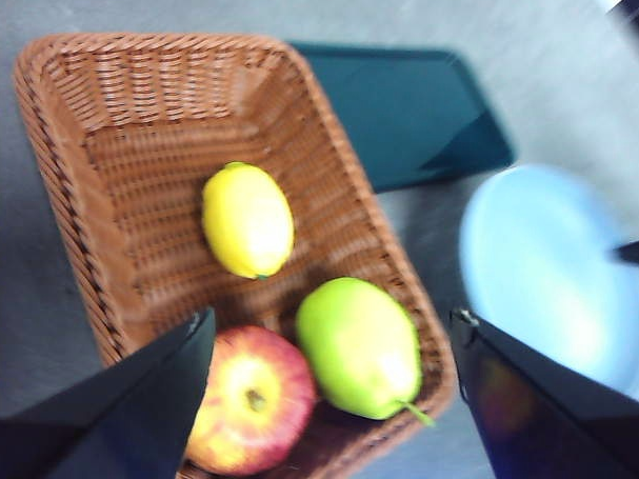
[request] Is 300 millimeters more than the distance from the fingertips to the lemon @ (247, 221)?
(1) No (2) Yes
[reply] (2) Yes
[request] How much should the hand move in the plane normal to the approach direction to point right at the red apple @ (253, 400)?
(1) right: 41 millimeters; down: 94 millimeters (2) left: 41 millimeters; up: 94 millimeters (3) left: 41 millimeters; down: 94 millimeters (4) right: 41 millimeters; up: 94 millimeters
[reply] (3) left: 41 millimeters; down: 94 millimeters
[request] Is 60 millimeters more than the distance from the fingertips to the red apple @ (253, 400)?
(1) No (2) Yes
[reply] (1) No
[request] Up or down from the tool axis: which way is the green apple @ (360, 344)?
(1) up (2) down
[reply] (2) down
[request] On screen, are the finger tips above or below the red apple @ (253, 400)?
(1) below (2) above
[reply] (2) above
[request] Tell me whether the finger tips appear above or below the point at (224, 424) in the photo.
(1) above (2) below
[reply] (1) above
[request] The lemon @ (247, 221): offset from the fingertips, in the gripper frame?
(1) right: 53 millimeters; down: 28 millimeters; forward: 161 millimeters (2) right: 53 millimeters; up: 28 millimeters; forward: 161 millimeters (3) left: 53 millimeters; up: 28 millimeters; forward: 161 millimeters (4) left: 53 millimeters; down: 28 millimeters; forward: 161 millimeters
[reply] (4) left: 53 millimeters; down: 28 millimeters; forward: 161 millimeters
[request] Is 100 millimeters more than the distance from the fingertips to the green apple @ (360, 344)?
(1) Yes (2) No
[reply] (2) No
